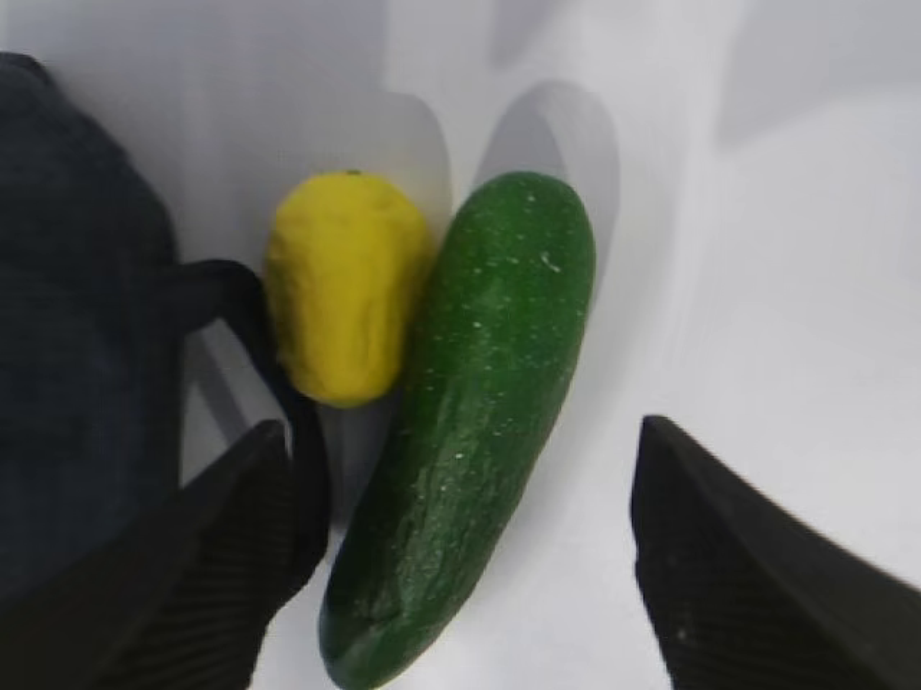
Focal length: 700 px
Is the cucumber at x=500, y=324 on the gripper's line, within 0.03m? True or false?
True.
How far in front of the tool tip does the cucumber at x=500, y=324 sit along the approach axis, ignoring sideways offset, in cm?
The cucumber at x=500, y=324: 6.2cm.
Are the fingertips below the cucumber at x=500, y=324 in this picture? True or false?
True.
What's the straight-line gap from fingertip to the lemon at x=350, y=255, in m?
The gap is 0.090m.
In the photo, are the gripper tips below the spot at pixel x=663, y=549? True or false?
False.
